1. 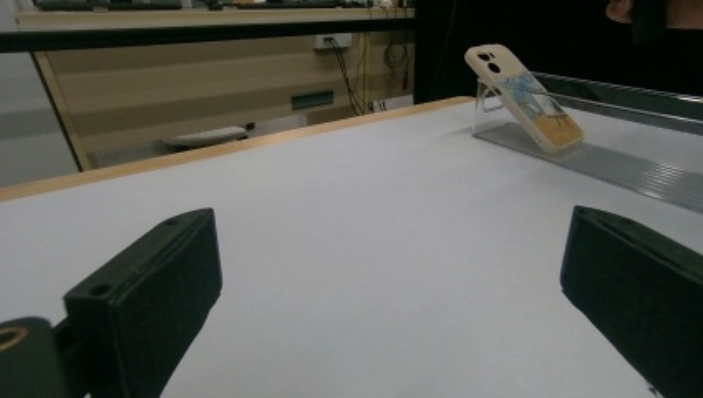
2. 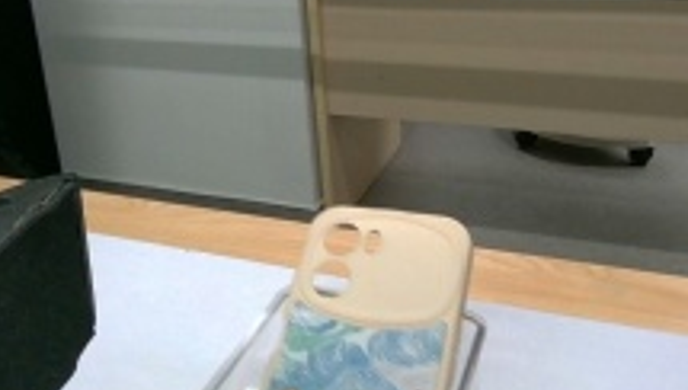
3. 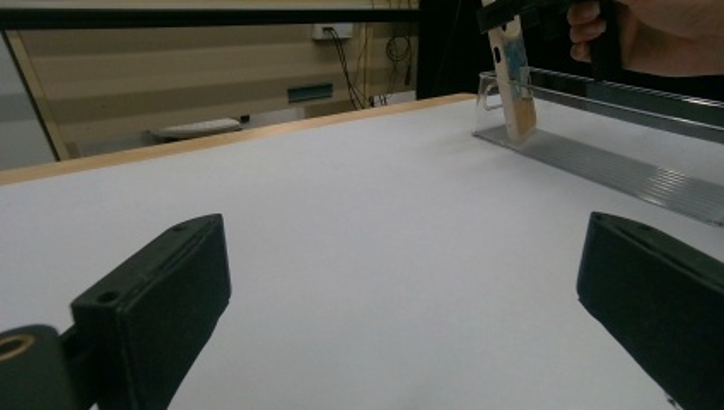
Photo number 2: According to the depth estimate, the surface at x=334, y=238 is 34cm from the camera.
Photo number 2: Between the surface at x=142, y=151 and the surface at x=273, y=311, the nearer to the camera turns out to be the surface at x=273, y=311.
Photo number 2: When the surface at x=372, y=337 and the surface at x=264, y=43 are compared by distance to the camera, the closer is the surface at x=372, y=337.
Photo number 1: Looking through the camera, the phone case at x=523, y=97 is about 43cm away.
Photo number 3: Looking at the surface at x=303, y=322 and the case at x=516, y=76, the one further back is the case at x=516, y=76.
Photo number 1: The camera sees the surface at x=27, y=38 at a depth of 80cm.
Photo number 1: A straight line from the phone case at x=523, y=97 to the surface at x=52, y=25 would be 128cm long.
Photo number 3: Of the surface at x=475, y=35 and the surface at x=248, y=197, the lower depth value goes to the surface at x=248, y=197.
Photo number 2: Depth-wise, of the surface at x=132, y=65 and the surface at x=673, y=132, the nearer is the surface at x=673, y=132.
